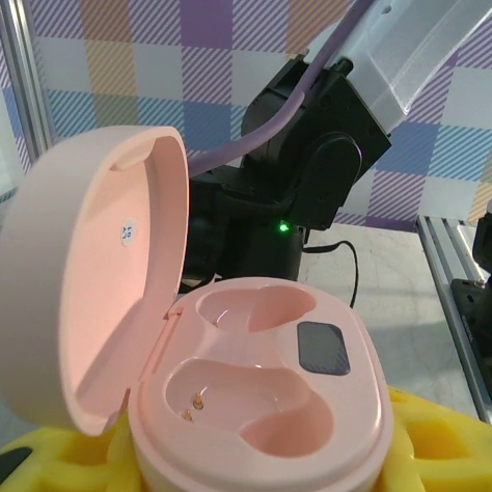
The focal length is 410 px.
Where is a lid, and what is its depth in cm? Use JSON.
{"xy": [56, 311], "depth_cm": 5.8}
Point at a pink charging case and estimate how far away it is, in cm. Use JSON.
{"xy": [248, 383], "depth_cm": 8.0}
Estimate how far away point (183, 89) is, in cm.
71.3
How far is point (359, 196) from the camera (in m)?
0.745
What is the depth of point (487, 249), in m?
0.409
